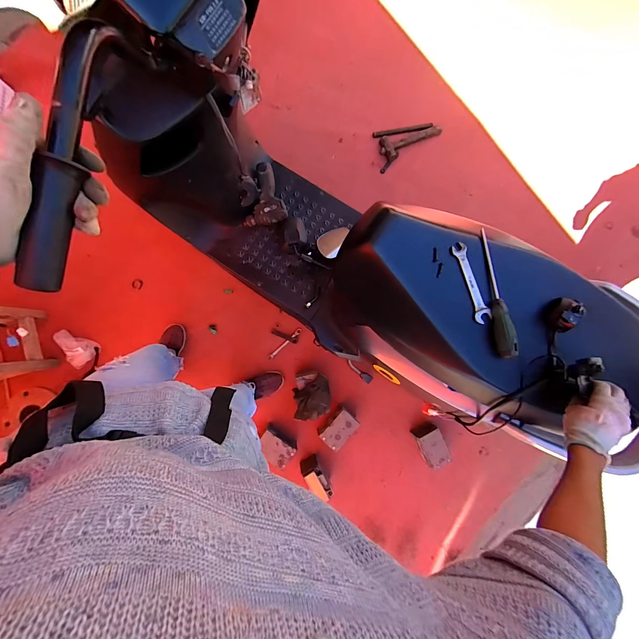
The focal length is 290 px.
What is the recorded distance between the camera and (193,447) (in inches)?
11.75

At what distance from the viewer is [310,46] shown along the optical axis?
1562 mm

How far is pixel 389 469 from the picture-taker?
1.270m

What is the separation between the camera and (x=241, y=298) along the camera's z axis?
130.6 centimetres

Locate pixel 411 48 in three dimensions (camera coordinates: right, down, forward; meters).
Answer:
(0.484, -1.430, 1.549)

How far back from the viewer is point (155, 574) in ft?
0.499

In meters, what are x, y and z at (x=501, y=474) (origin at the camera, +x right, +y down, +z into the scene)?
(0.824, 0.699, 1.325)

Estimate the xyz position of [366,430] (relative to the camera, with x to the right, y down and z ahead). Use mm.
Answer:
(207, 484, 1282)

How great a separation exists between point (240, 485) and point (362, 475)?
1.170 metres

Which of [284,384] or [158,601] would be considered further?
[284,384]

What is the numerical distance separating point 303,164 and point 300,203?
0.505 metres

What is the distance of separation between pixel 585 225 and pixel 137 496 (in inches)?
84.10

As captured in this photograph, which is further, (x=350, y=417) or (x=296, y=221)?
(x=350, y=417)

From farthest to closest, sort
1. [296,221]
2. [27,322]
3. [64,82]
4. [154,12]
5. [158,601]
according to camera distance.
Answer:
1. [27,322]
2. [296,221]
3. [154,12]
4. [64,82]
5. [158,601]

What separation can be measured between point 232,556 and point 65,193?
31.4cm

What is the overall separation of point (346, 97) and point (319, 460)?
5.800ft

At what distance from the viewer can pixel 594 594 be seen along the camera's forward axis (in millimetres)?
265

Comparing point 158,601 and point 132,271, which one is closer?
point 158,601

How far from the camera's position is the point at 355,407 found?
129.3 centimetres

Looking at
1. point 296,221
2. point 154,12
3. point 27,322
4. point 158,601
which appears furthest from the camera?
point 27,322

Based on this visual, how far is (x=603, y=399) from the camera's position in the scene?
459 millimetres

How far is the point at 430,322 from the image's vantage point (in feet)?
1.907

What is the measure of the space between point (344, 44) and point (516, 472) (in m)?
2.283
